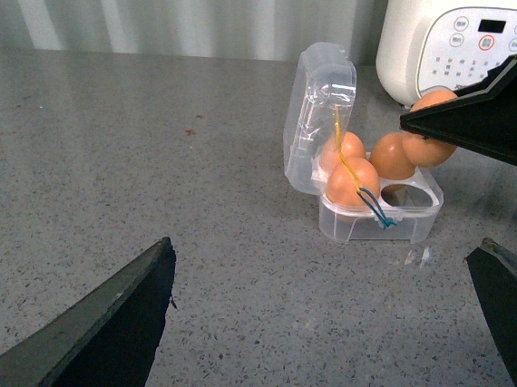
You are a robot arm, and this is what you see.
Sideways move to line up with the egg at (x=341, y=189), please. Right: 1.2 in
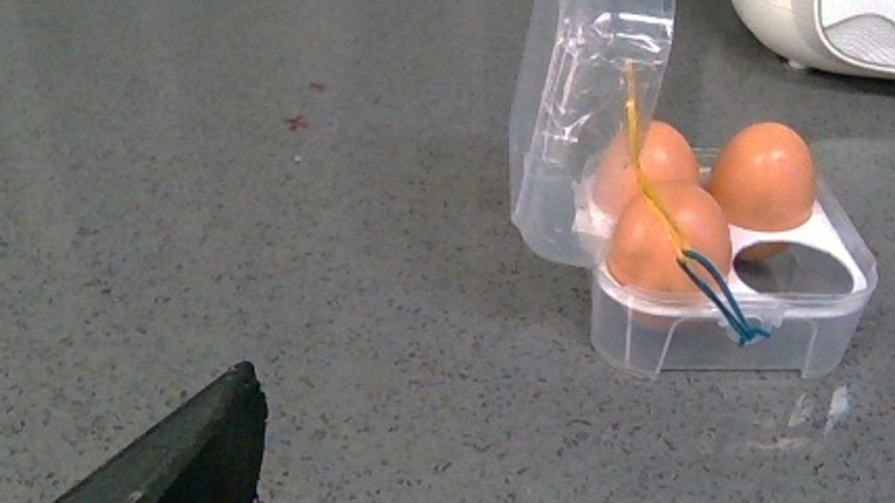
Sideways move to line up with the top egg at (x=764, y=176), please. Right: 3.1 in
